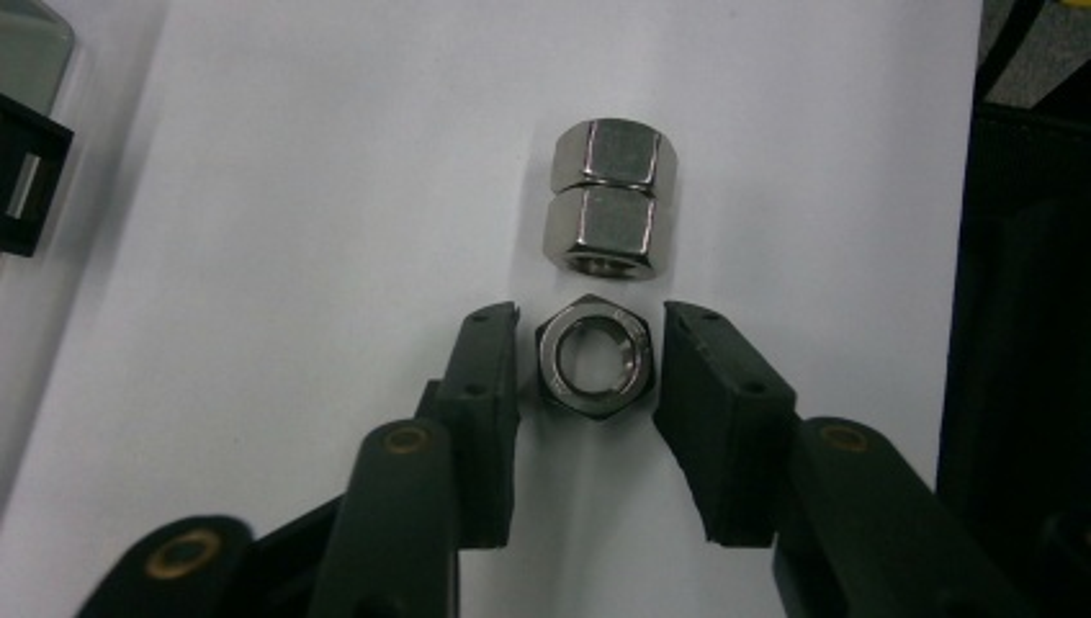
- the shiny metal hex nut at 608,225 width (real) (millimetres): 23
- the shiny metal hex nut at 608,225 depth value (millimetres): 96
